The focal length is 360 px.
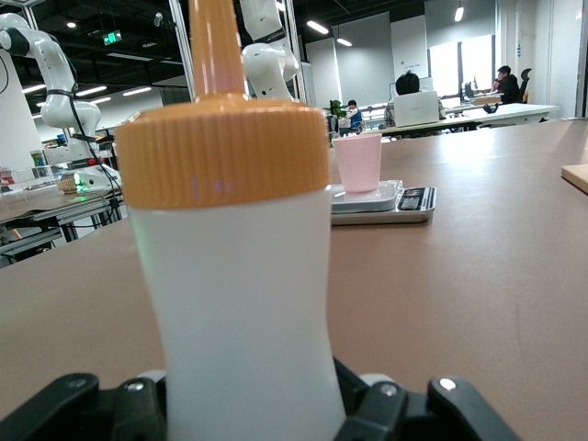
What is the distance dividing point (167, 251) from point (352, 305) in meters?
0.250

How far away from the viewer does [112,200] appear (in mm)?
1486

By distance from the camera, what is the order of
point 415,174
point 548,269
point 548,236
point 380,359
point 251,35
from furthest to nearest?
point 251,35, point 415,174, point 548,236, point 548,269, point 380,359

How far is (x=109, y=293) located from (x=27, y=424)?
0.369 meters

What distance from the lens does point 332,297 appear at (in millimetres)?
326

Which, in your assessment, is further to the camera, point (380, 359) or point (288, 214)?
point (380, 359)

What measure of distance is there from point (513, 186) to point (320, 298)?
0.627 m

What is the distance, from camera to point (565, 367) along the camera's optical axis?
20.3cm

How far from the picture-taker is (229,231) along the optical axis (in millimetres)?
74

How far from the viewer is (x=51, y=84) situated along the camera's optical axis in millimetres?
1414

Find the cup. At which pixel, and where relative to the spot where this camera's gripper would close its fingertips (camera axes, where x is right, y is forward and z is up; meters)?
(357,162), offset (0.103, 0.368, 0.149)

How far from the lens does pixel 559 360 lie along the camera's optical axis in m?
0.208

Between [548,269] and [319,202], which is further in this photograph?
[548,269]

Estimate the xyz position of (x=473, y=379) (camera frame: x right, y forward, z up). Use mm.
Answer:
(103, 204, -92)

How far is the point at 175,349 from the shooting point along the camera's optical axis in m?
0.086

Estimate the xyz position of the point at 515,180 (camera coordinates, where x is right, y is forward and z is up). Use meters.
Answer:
(0.395, 0.635, 0.075)

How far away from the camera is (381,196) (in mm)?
522

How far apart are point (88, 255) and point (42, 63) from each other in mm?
1243
